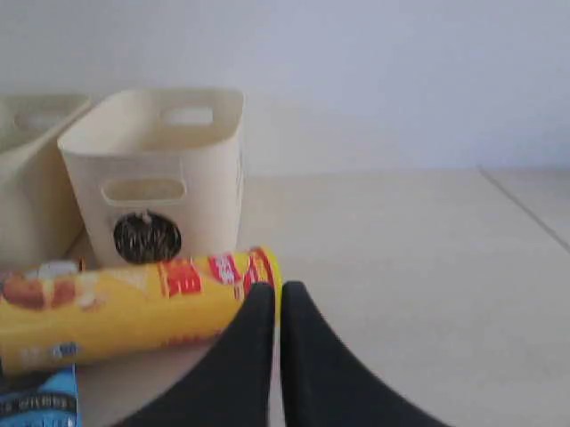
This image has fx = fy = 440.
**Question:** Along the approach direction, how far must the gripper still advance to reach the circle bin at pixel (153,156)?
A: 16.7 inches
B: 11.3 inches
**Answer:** B

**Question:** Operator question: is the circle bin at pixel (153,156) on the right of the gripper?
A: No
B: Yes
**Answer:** A

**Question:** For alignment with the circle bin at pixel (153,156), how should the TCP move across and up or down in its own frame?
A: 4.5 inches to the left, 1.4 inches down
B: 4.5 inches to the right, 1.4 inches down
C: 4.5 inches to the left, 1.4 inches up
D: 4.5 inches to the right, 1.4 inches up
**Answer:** A

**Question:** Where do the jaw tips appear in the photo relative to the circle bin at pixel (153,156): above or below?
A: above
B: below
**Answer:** B

